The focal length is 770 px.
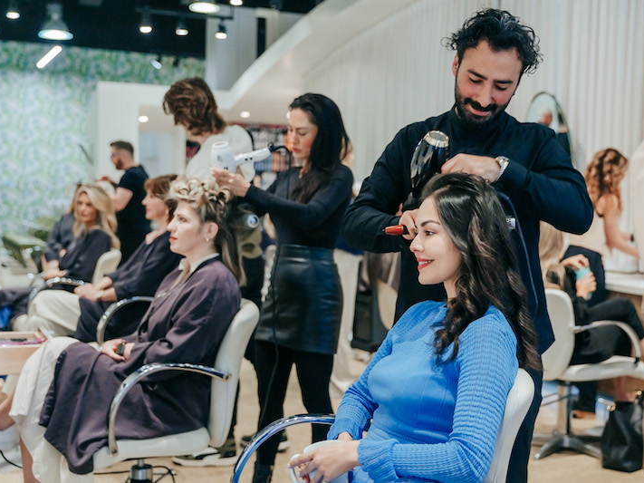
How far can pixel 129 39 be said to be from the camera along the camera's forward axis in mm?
10919

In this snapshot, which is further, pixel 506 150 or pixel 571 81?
pixel 571 81

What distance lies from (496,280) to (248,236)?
6.46 feet

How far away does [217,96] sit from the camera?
1107 centimetres

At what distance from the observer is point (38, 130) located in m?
11.9

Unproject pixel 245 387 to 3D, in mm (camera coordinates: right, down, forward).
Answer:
(-466, 883, 4669)

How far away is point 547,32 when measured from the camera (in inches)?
202

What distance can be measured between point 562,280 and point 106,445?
2.15 meters

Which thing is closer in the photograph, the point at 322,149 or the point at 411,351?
the point at 411,351

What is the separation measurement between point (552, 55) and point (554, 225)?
3859 mm

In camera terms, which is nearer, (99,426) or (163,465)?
(99,426)

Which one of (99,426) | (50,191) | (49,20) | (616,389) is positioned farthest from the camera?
(50,191)

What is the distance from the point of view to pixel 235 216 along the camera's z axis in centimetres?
274

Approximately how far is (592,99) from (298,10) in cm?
431

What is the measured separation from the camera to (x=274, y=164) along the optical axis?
1218cm

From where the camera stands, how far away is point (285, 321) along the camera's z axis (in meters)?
2.53

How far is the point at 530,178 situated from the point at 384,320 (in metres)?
2.97

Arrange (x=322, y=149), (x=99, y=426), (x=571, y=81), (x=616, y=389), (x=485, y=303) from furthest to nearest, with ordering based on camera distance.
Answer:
1. (x=571, y=81)
2. (x=616, y=389)
3. (x=322, y=149)
4. (x=99, y=426)
5. (x=485, y=303)

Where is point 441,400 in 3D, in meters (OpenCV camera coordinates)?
(0.22, 0.29, 1.39)

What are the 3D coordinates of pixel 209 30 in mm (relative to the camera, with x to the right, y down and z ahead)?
(-1694, -3184, 11636)

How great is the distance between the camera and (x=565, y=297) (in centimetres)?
322

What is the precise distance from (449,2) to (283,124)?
744 cm

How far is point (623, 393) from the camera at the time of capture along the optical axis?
12.9 ft
